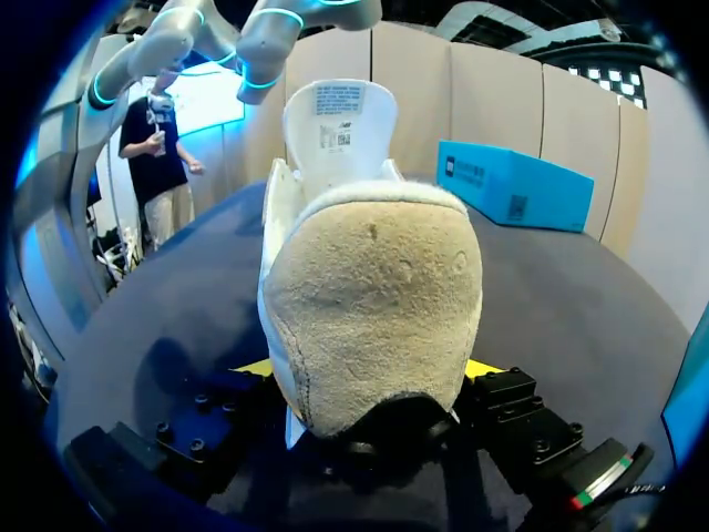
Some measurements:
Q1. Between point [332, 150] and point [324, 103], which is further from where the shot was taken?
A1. point [332, 150]

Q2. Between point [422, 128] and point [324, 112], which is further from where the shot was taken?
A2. point [422, 128]

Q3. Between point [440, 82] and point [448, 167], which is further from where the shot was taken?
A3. point [440, 82]

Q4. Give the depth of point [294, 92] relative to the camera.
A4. 1.385 m

